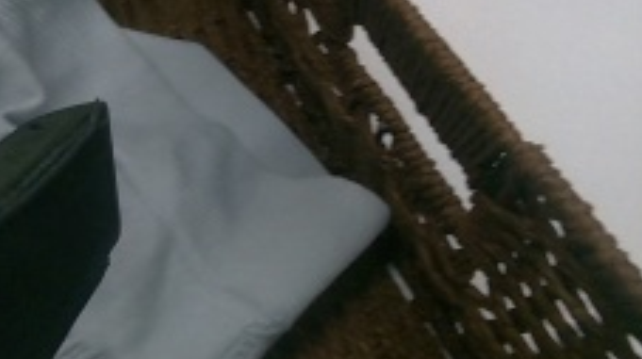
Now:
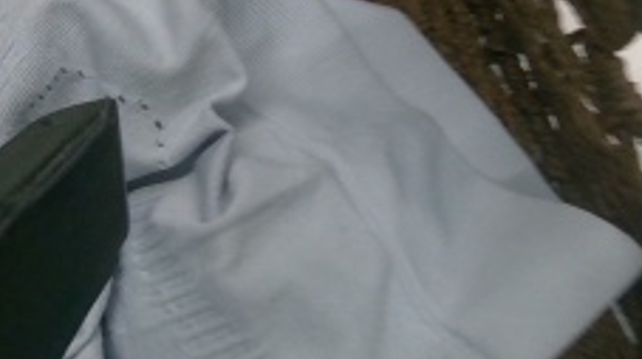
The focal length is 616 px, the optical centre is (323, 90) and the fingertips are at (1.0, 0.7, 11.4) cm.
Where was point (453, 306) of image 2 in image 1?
[227, 269]
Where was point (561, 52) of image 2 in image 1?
[311, 52]
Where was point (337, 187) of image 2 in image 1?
[124, 180]
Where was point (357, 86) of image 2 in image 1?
[160, 106]
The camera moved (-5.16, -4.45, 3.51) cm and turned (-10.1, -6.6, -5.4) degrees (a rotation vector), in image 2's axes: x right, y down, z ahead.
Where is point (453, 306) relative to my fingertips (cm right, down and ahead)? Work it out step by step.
Same point in image 1: (227, 269)
Lens distortion: small
With the camera's turn undone = (227, 269) rotated by (10.1, 6.6, 5.4) degrees = (290, 148)
Shift in x = 290 - 453 = -163 px
Pixels from centre = 290 - 323 = -33 px
Depth = (focal length * move right - pixels from centre * move ahead) / shift = (616 * (-5.16) - (-33) * 3.51) / (-163) = (-3178.56 - (-115.83)) / (-163) = -3062.73 / (-163) = 18.8 cm
Right of the camera = (x - centre x) * depth / focal length = (453 - 323) * 18.8 / 616 = 4.0 cm
Down from the camera = (y - centre y) * depth / focal length = (306 - 90) * 18.8 / 616 = 6.6 cm
Offset = (right, down, depth) - fingertips = (4.0, 6.6, 18.8) - (1.0, 0.7, 11.4) = (3.0, 5.9, 7.4) cm
Would the fingertips close on that exact spot? no
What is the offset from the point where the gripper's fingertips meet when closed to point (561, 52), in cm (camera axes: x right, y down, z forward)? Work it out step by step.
Same point in image 1: (311, 52)
Lens distortion: small
With the camera's turn undone = (311, 52) rotated by (10.1, 6.6, 5.4) degrees = (392, -57)
Shift in x = 392 - 561 = -169 px
Pixels from centre = 392 - 323 = 69 px
Depth = (focal length * move right - pixels from centre * move ahead) / shift = (616 * (-5.16) - 69 * 3.51) / (-169) = (-3178.56 - 242.19) / (-169) = -3420.75 / (-169) = 20.2 cm
Right of the camera = (x - centre x) * depth / focal length = (561 - 323) * 20.2 / 616 = 7.8 cm
Down from the camera = (y - centre y) * depth / focal length = (52 - 90) * 20.2 / 616 = -1.2 cm
Offset = (right, down, depth) - fingertips = (7.8, -1.2, 20.2) - (1.0, 0.7, 11.4) = (6.8, -1.9, 8.8) cm
Would the fingertips close on that exact spot? no
